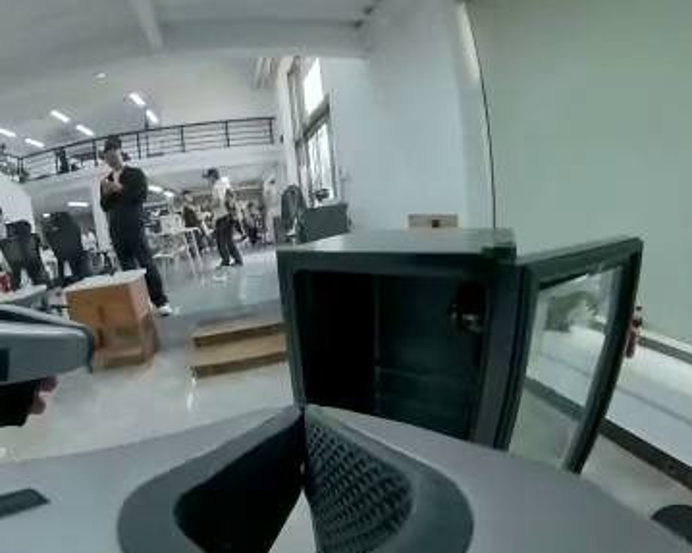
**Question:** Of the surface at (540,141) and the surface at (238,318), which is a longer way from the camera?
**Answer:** The surface at (238,318), by depth.

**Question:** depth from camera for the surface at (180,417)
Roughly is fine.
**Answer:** 5 feet.

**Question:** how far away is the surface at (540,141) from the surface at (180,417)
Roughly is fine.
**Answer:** It's about 9 feet.

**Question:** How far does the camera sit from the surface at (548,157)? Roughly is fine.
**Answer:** Looks like 5 feet.

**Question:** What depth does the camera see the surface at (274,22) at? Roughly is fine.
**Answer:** Estimated at 7 feet.

